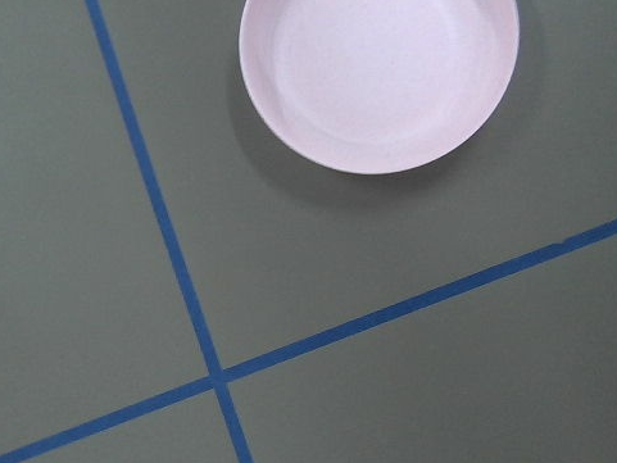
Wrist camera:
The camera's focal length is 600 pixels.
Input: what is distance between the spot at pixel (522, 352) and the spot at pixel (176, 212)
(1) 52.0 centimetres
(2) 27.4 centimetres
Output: (2)
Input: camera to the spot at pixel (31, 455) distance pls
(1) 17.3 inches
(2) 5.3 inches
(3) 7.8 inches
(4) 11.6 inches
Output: (1)
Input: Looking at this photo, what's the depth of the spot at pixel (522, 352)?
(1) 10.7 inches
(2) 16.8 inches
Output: (2)
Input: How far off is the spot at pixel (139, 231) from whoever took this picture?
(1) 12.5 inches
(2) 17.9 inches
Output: (2)
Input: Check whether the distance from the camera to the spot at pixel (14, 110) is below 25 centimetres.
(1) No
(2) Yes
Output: (1)
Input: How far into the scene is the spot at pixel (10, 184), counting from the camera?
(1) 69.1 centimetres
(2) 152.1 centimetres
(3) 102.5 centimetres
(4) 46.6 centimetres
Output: (4)
